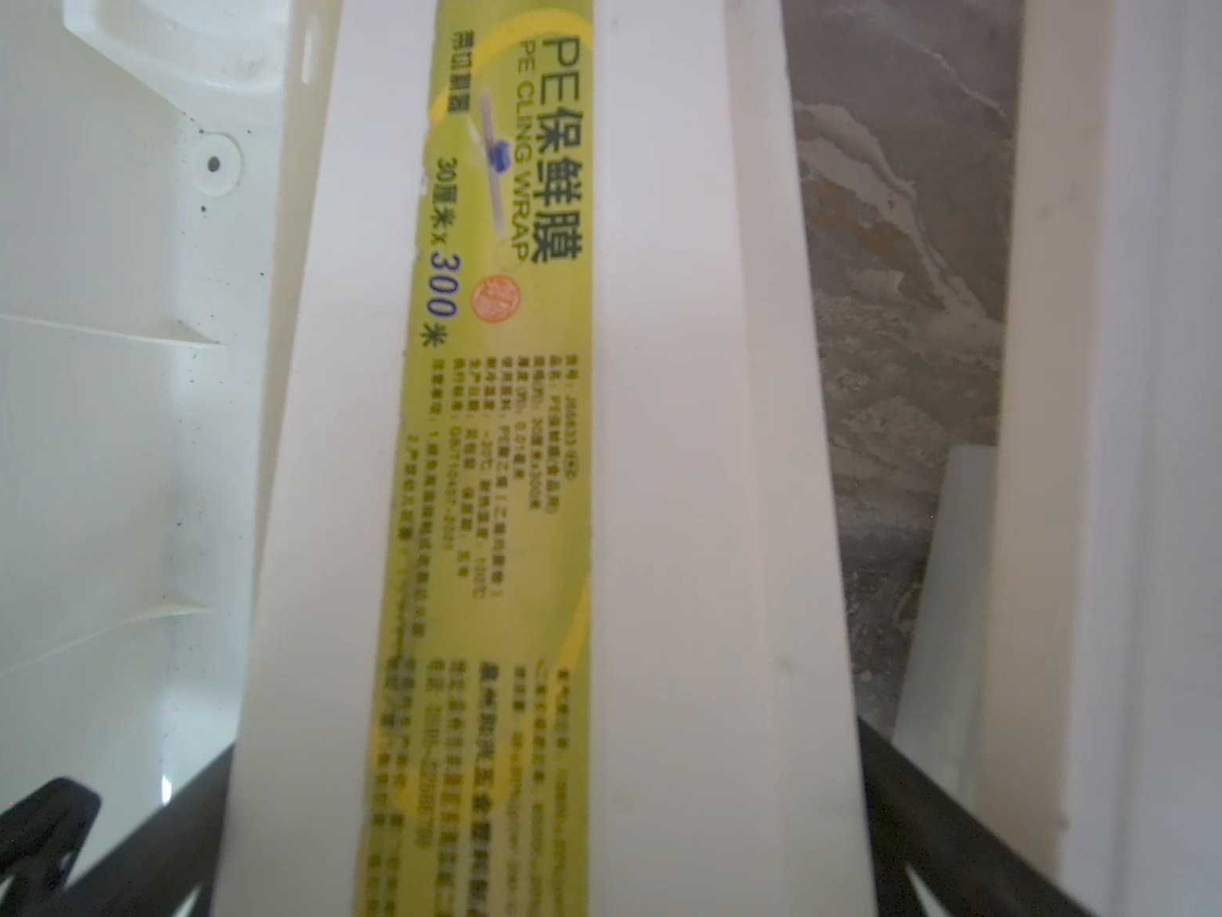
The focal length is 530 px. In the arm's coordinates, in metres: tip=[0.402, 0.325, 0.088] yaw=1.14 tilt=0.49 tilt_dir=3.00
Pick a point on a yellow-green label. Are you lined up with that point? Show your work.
Yellow-green label: at (472, 843)
Going straight down, the gripper lands at: (564, 739)
Gap right in the picture ~ -0.007 m
Gap up in the picture ~ 0.003 m
Picture right, in the arm's axes = (cos(yaw), sin(yaw)) = (cos(1.14), sin(1.14)) = (0.418, 0.909)
Picture up, in the arm's axes = (-sin(yaw), cos(yaw)) = (-0.909, 0.418)
Move = gap right * picture right + gap up * picture up = -0.007 * (0.418, 0.909) + 0.003 * (-0.909, 0.418) = (-0.006, -0.005) m
Target = tip + move = (0.402, 0.325) + (-0.006, -0.005) = (0.396, 0.320) m
Length of the move = sqrt((-0.006)**2 + (-0.005)**2) = 0.008 m
Lined up (within 0.02 m)? 0.008 < 0.02, so yes
